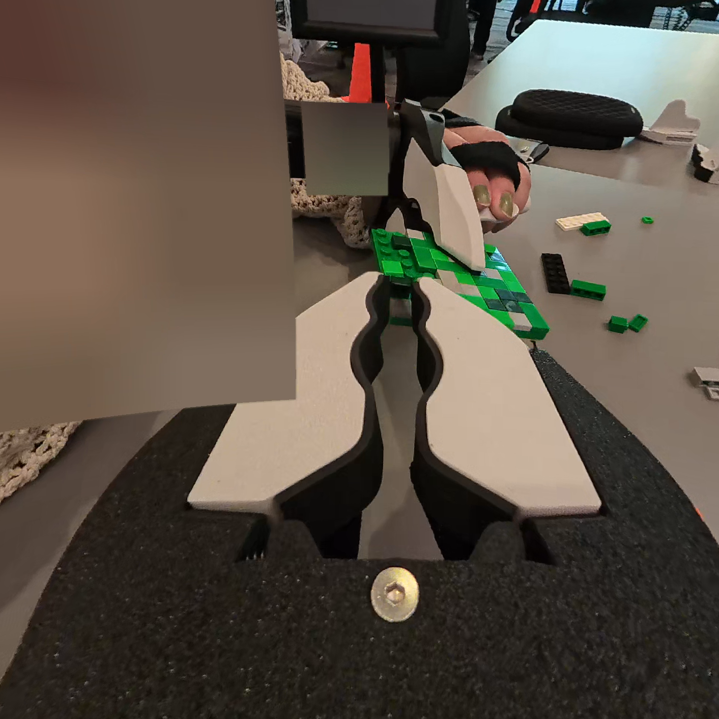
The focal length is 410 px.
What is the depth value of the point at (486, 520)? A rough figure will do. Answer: 0.07 m
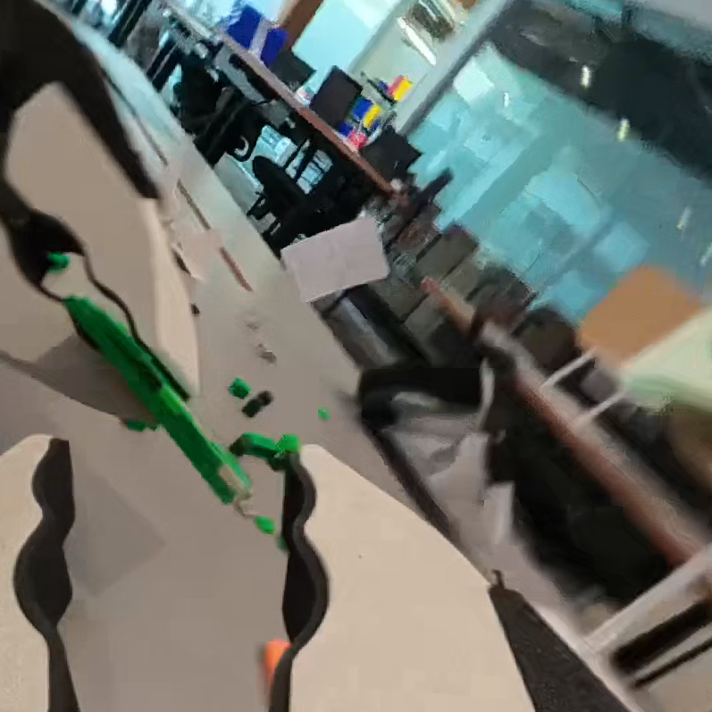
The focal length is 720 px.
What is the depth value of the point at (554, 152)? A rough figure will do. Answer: 5.46 m
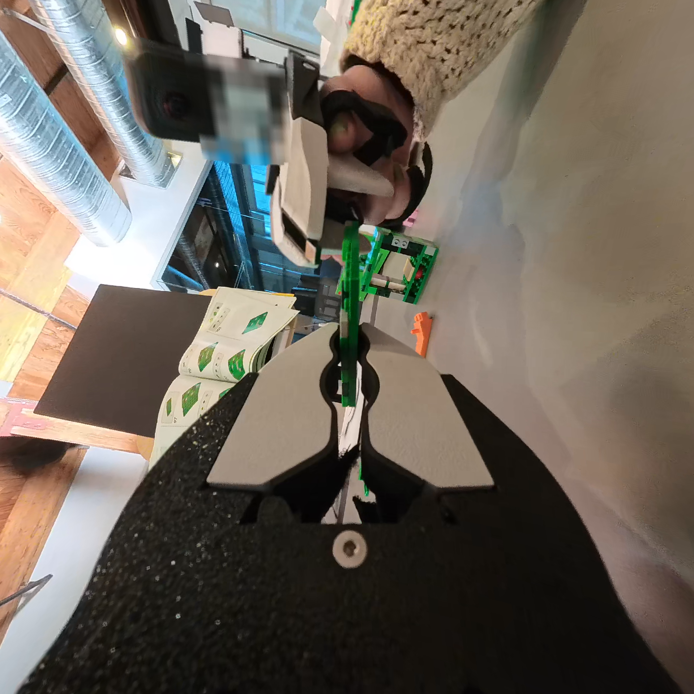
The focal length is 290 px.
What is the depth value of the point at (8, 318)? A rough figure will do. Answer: 2.39 m
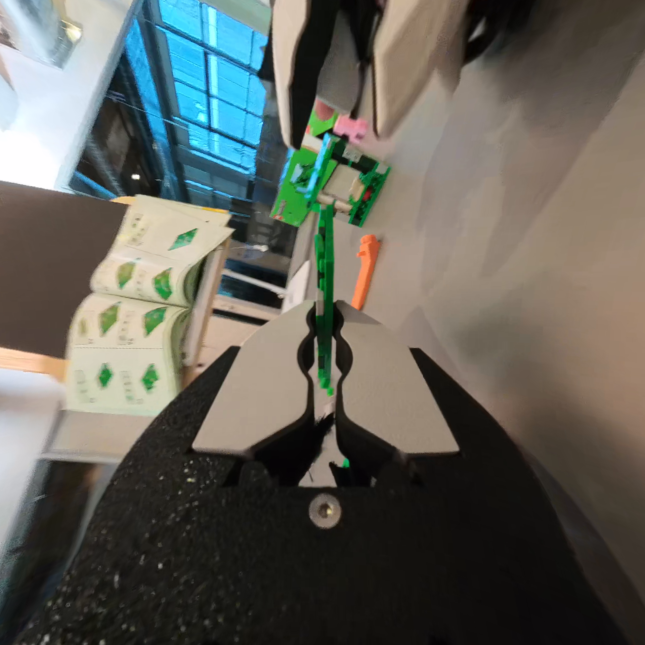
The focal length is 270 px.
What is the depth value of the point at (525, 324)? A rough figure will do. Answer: 0.11 m
